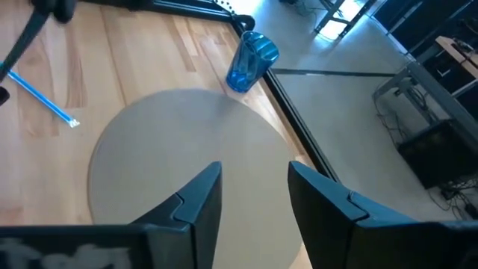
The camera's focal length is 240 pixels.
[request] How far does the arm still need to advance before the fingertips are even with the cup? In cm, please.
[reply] 42.1 centimeters
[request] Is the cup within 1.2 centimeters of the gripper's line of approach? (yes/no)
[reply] no
